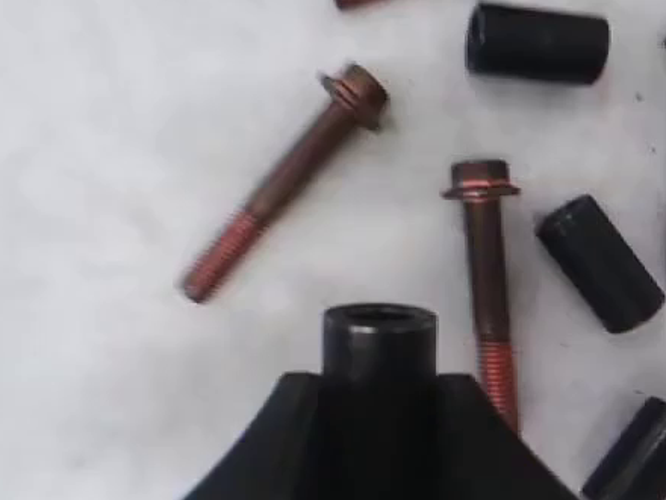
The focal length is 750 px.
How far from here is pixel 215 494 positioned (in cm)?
8.2

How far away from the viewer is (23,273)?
196mm

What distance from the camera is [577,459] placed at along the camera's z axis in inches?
8.05

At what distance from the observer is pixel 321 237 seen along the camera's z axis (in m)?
0.20

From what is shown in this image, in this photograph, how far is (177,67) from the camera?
195mm

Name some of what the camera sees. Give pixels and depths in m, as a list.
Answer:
- bolts [485,268]: 0.192 m
- sleeves [538,43]: 0.184 m

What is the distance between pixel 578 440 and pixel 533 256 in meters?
0.05

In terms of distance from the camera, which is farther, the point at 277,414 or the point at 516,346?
the point at 516,346

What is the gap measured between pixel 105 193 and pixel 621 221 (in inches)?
5.45

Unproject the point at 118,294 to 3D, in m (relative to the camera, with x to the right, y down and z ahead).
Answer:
(-0.055, 0.012, 0.198)

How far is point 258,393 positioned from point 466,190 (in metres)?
0.08

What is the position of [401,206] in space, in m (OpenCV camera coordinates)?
(0.019, -0.012, 0.200)

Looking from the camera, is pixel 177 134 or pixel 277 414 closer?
pixel 277 414

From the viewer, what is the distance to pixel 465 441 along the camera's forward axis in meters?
0.09

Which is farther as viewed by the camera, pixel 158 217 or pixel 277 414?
pixel 158 217

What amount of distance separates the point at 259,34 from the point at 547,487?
146 millimetres

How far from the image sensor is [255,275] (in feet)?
0.65

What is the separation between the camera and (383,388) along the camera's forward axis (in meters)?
0.11
